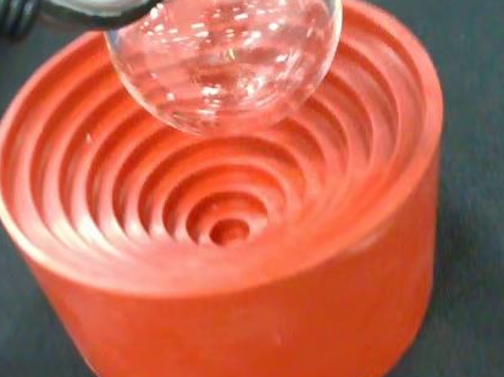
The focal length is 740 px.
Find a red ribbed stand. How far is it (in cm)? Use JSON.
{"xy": [237, 281], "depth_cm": 12.5}
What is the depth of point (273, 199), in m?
0.177
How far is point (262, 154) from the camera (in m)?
0.179
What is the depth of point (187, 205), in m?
0.180
